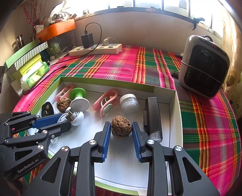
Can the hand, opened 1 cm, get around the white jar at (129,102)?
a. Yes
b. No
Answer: b. No
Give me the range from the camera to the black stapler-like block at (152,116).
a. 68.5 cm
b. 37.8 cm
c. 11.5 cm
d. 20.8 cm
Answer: c. 11.5 cm
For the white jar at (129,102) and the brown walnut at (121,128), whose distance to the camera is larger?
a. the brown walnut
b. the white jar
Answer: b. the white jar
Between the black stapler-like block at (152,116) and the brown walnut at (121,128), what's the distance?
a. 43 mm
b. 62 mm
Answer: a. 43 mm
